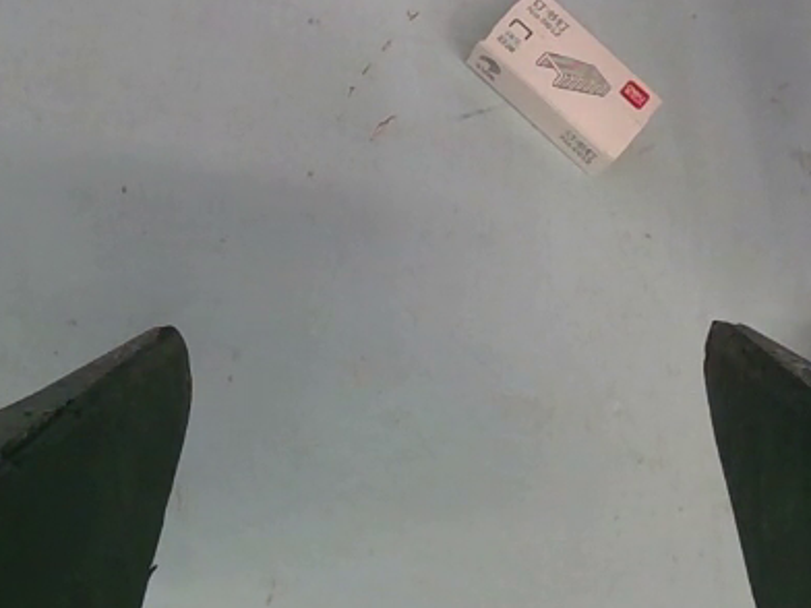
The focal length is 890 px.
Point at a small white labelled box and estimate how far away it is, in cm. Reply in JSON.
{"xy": [538, 58], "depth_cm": 26.8}
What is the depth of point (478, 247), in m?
0.258
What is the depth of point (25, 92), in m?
0.232
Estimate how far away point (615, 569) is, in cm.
23.6
